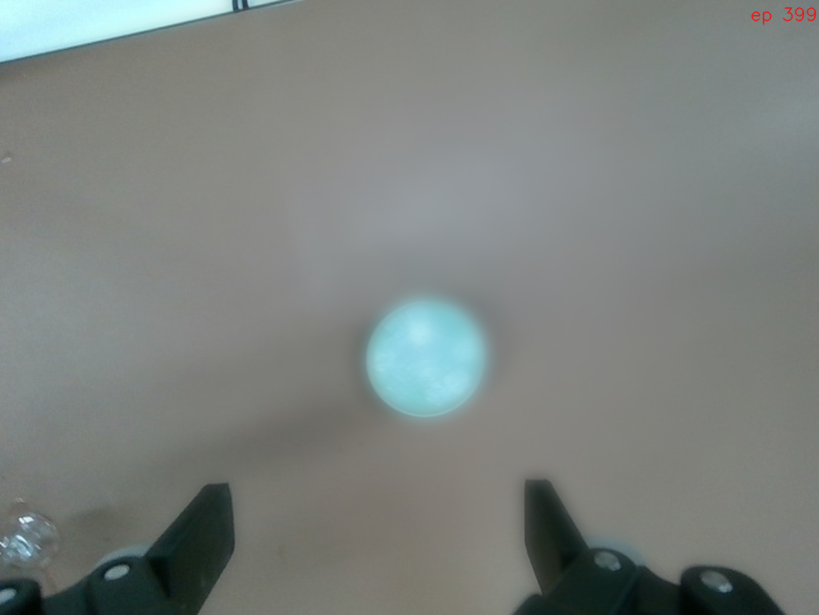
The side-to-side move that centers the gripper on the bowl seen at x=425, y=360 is 3.0 cm right.
